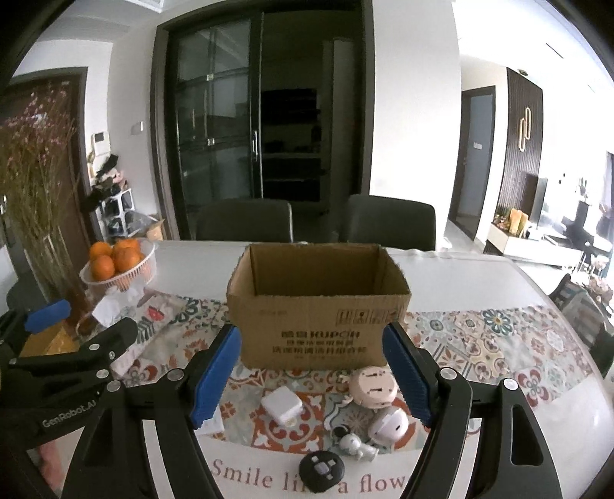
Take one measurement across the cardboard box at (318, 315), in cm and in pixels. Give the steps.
Physical size ~ 20.3 cm
Opposite edges: (318, 244), (318, 369)
Size in the image = 369 - 244 = 125 px
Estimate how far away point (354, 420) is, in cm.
27.4
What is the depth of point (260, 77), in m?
1.173
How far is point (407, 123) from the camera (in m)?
1.186
